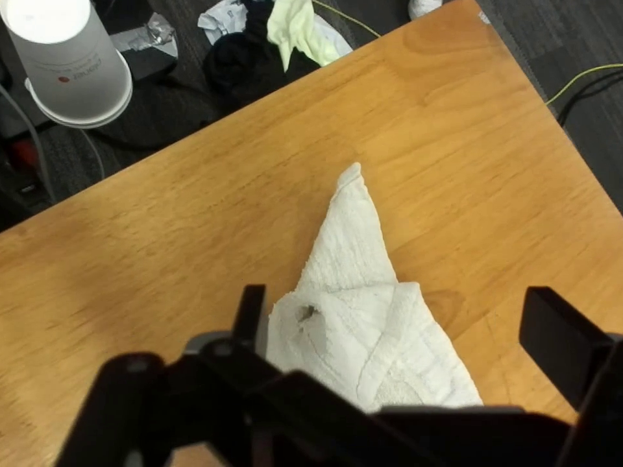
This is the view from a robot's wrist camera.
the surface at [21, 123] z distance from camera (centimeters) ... 42.6
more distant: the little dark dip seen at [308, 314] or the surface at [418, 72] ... surface at [418, 72]
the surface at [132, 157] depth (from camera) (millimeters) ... 1135
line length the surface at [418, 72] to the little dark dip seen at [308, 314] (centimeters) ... 20.7
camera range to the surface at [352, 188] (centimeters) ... 31.5
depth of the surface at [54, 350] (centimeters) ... 28.2
